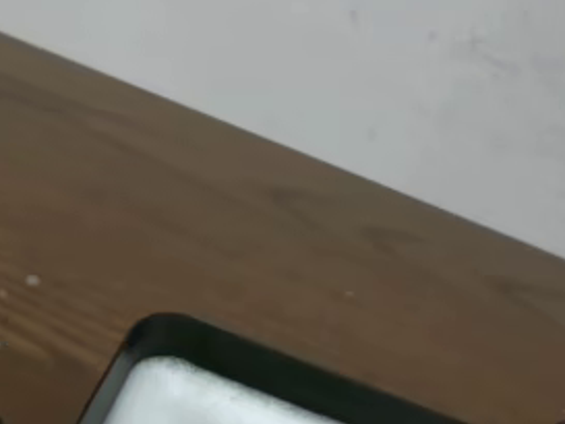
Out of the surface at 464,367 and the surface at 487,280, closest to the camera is the surface at 464,367.
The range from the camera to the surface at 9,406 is 11.3 inches.
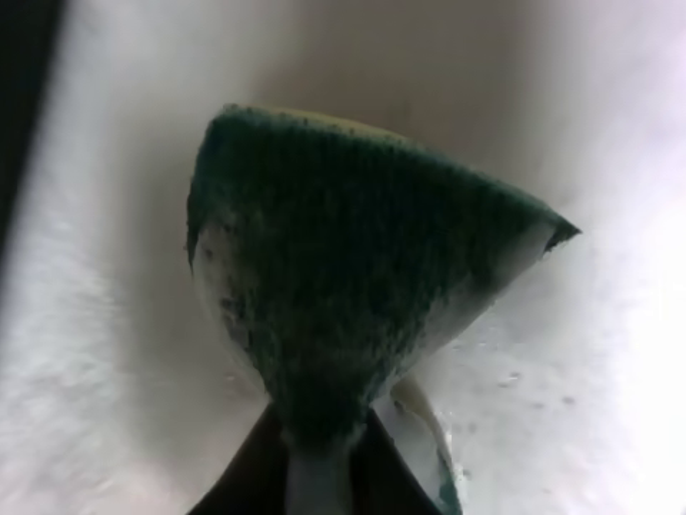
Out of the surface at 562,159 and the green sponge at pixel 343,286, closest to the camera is the green sponge at pixel 343,286.
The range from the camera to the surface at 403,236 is 3.0 inches.
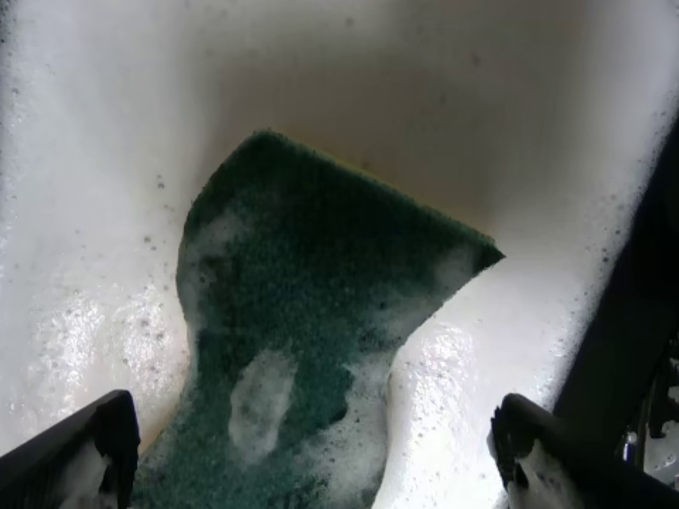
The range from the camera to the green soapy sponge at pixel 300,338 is 4.3 inches.
